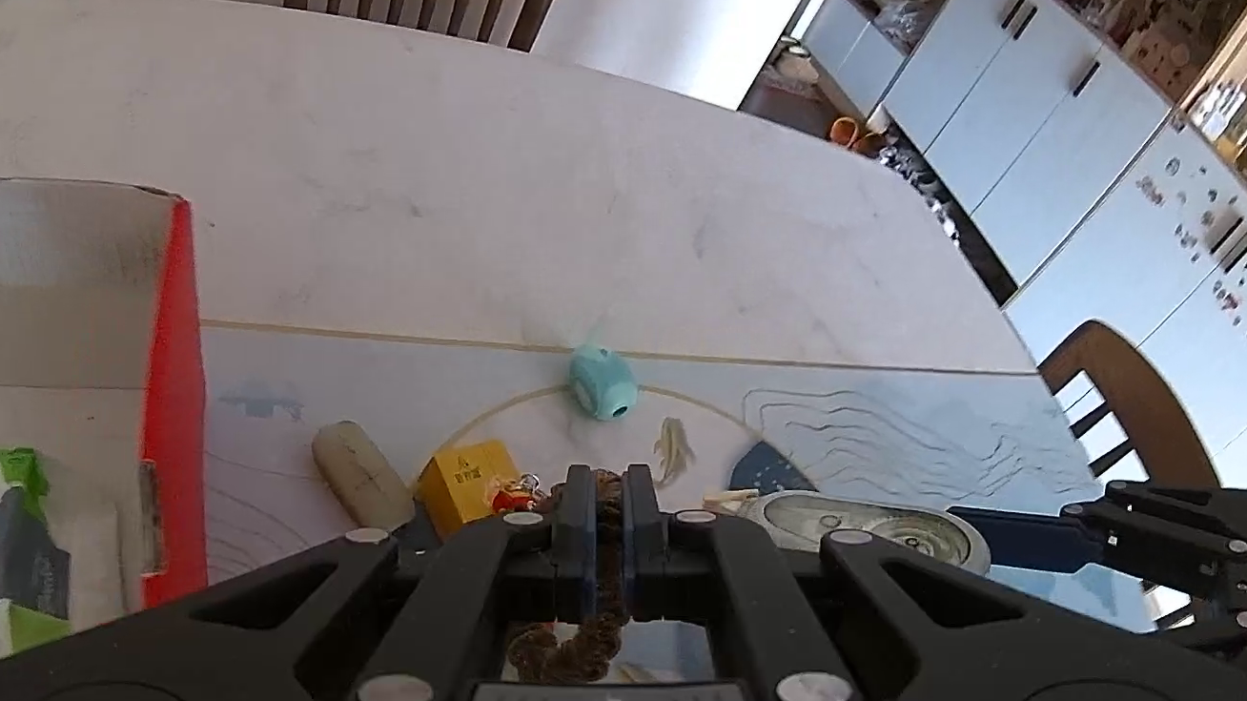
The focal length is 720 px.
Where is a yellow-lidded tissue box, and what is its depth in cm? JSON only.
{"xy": [457, 479], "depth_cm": 25.5}
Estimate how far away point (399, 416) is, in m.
0.299
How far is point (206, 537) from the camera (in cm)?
22.8
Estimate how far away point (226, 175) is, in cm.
34.5
